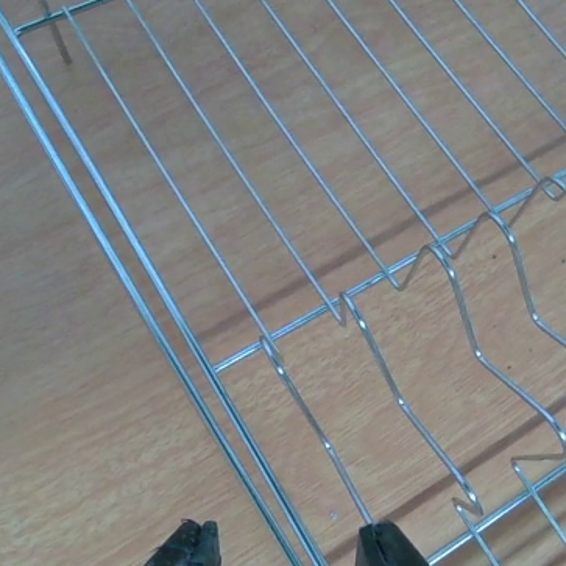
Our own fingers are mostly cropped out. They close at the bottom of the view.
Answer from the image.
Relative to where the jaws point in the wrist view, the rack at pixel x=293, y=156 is 21mm up.
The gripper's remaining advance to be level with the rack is 248mm.
